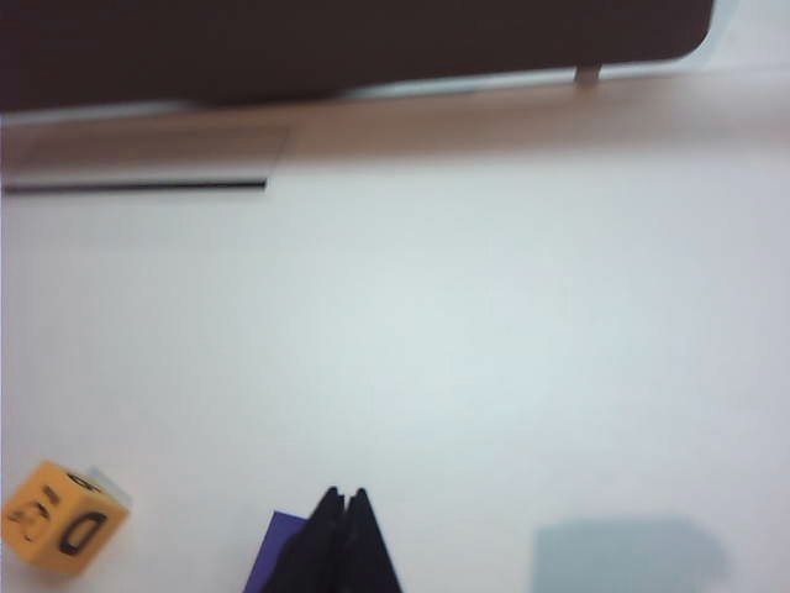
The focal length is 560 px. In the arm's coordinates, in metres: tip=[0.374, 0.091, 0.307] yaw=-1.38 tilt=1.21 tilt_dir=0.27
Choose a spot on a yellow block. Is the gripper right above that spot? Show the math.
Yellow block: at (62, 518)
Spot straight below the gripper: below the picture
Gap right in the picture ≈ -0.266 m
Gap up in the picture ≈ 0.075 m
Picture right, in the arm's axes = (cos(yaw), sin(yaw)) = (cos(-1.38), sin(-1.38)) = (0.190, -0.982)
Picture up, in the arm's axes = (-sin(yaw), cos(yaw)) = (0.982, 0.190)
Move = gap right · picture right + gap up · picture up = -0.266 · (0.190, -0.982) + 0.075 · (0.982, 0.190) = (0.023, 0.275) m
New position = tip + move = (0.374, 0.091) + (0.023, 0.275) = (0.397, 0.366) m
Distance to move = √(0.023² + 0.275²) = 0.276 m
Lined up (within 0.02 m)? 0.276 ≥ 0.02, so no
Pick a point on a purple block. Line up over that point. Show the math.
Purple block: at (284, 525)
Spot straight below the gripper: below the picture
Gap right in the picture ≈ -0.111 m
Gap up in the picture ≈ 0.065 m
Picture right, in the arm's axes = (cos(yaw), sin(yaw)) = (cos(-1.38), sin(-1.38)) = (0.190, -0.982)
Picture up, in the arm's axes = (-sin(yaw), cos(yaw)) = (0.982, 0.190)
Move = gap right · picture right + gap up · picture up = -0.111 · (0.190, -0.982) + 0.065 · (0.982, 0.190) = (0.043, 0.121) m
New position = tip + move = (0.374, 0.091) + (0.043, 0.121) = (0.417, 0.212) m
Distance to move = √(0.043² + 0.121²) = 0.128 m
Lined up before moving (within 0.02 m)? 0.128 ≥ 0.02, so no
